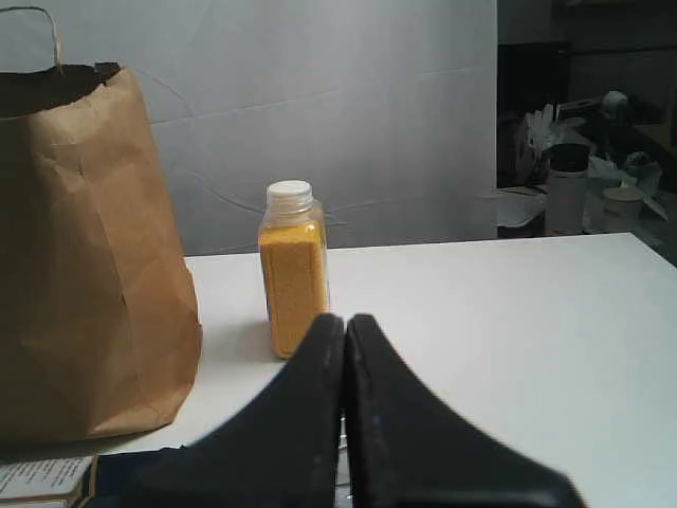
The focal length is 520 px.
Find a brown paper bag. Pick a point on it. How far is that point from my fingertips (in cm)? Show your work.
Where the fingertips would meet: at (344, 378), depth ≈ 12.0 cm
Brown paper bag: at (102, 332), depth ≈ 36.4 cm
Forward = object depth - fingertip depth = 36.4 - 12.0 = 24.4 cm
Right of the fingertips ≈ -16.5 cm
Down from the fingertips ≈ 3.6 cm
Distance = sqrt(forward^2 + right^2 + down^2) = sqrt(24.4^2 + (-16.5)^2 + 3.6^2) = 29.7 cm
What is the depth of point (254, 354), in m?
0.506
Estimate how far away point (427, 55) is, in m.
0.849
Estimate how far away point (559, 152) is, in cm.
109.7
